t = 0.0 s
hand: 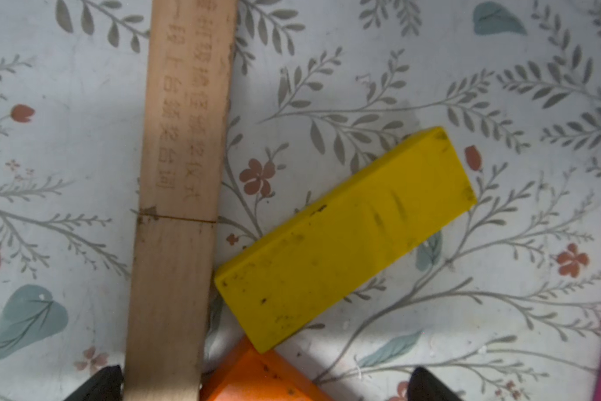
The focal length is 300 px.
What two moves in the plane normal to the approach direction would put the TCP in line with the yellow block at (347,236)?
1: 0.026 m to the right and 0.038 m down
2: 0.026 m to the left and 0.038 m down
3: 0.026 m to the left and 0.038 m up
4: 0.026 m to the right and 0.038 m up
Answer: 4
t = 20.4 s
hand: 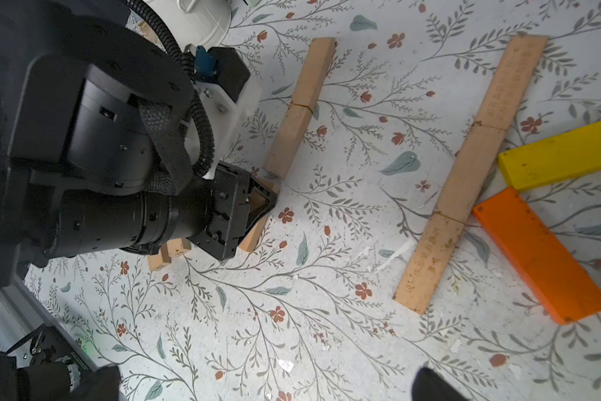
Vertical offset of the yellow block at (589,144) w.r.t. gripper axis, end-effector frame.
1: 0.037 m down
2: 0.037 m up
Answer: 2
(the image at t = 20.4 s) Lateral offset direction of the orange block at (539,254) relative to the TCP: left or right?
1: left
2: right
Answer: 2
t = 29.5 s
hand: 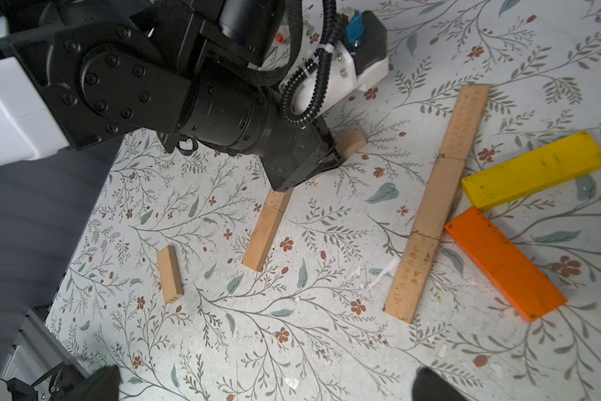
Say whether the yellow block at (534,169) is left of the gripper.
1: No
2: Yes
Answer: 1
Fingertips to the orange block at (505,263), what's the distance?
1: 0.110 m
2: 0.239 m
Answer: 2
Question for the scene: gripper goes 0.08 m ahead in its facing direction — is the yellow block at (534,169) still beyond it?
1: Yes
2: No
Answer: 1
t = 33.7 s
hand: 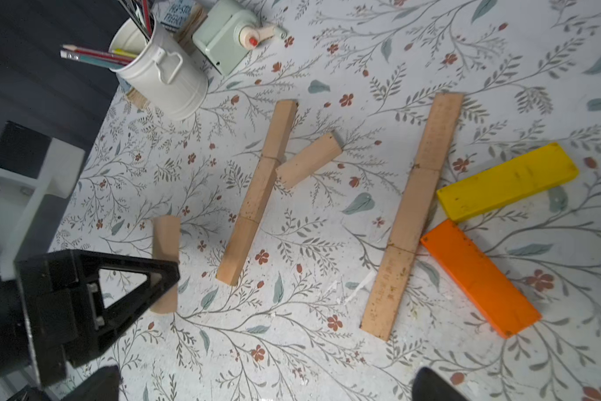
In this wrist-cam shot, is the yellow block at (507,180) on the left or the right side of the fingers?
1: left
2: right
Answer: 2
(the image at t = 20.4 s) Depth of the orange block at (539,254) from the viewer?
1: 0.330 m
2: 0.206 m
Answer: 2
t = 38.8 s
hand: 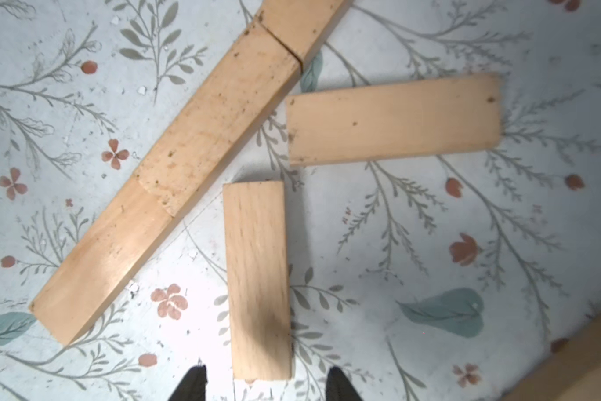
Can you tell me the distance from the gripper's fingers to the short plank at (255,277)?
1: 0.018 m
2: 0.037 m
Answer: 2
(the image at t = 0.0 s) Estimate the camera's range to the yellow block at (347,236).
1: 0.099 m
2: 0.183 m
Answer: 1
